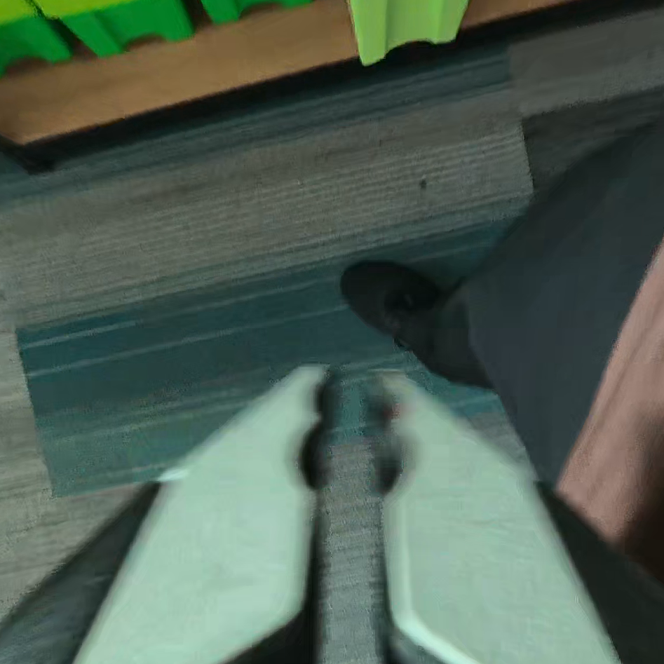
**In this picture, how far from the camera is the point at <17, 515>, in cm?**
Close to 98.8 centimetres.

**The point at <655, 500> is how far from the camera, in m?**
0.124 metres from the camera.

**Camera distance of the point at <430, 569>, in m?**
I'd estimate 0.073 metres.

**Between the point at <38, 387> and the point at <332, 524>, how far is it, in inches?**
Looks like 22.4 inches.

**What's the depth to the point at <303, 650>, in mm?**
That's 68 millimetres.

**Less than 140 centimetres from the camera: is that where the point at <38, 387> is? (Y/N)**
Y.

